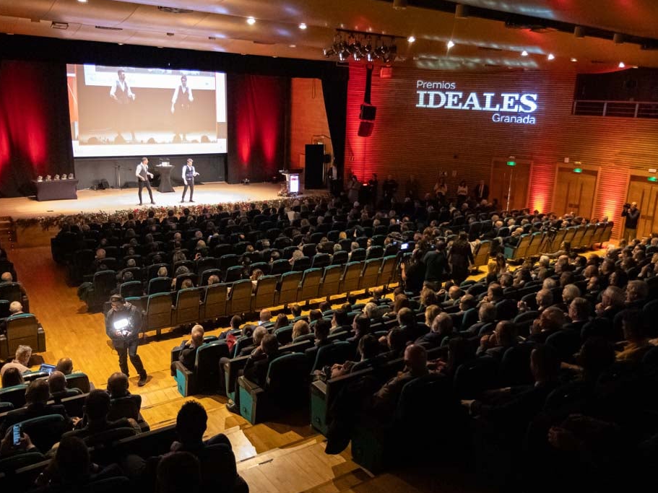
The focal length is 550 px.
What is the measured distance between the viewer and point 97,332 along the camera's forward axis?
9334 mm

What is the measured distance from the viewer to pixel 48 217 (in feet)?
49.7

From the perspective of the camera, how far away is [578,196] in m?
17.0

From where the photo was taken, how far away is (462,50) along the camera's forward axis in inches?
538

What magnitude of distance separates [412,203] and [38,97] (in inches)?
515

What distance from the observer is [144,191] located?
20018 mm

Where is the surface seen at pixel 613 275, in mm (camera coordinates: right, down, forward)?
(3855, 391, 7422)

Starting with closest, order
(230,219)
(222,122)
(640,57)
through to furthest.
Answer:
(640,57), (230,219), (222,122)

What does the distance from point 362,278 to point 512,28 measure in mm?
5253

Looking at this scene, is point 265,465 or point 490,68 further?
point 490,68

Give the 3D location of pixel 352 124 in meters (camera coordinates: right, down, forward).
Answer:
(0.96, -4.90, 22.01)

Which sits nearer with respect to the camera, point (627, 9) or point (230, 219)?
point (627, 9)

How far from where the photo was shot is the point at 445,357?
17.0ft

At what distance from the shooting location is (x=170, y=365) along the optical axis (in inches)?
322

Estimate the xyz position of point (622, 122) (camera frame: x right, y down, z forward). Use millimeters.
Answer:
(8453, -3572, 15724)

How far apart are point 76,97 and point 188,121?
13.1 feet

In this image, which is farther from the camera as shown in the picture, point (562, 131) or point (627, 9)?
point (562, 131)

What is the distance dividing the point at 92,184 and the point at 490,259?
15.1 metres

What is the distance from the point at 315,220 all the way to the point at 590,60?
313 inches

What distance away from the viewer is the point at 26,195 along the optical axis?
18349 mm

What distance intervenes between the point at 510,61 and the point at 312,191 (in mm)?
9613

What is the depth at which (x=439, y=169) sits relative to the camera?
20.4m

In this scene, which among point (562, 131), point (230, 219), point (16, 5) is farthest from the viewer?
point (562, 131)
